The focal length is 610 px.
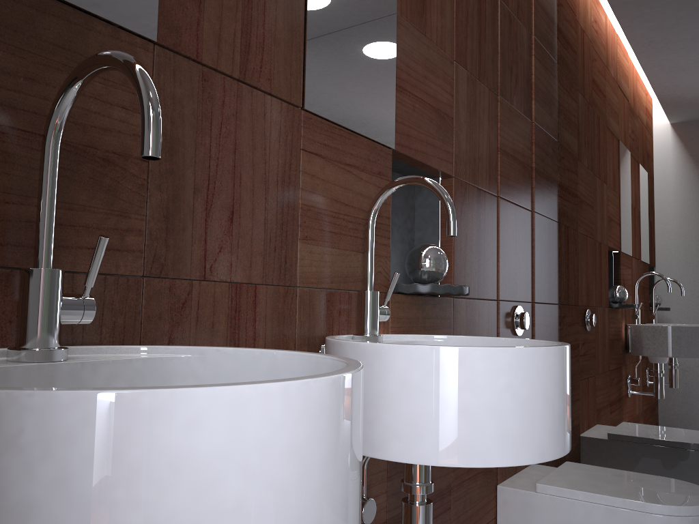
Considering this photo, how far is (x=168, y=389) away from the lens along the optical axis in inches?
13.9

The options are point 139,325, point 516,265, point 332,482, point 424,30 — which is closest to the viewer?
point 332,482

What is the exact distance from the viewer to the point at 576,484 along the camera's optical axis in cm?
171

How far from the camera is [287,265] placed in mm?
1034

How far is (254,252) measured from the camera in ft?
3.18

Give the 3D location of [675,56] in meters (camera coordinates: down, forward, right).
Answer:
(-0.73, 2.16, 1.16)

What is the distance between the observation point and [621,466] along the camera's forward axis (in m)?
2.16

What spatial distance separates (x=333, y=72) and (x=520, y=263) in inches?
43.0

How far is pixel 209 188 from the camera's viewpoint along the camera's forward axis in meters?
0.90

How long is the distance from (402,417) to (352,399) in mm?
411

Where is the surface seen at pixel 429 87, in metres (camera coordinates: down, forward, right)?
(-0.43, 1.50, 0.20)

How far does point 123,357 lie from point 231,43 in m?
0.52

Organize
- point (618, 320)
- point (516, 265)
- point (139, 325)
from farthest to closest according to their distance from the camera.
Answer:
point (618, 320)
point (516, 265)
point (139, 325)

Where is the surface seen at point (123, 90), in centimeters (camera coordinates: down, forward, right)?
(-22, 78, -29)

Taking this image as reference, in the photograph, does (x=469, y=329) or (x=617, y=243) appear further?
(x=617, y=243)

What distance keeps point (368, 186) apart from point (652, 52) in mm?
1553

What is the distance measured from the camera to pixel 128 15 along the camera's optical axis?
78cm

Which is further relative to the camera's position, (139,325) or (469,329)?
(469,329)

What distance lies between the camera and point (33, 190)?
680 mm

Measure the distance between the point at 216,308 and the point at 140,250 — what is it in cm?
15

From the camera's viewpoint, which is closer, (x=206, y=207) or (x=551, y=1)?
(x=206, y=207)

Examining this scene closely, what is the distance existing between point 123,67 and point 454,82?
1200 millimetres

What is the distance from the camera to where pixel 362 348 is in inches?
35.8
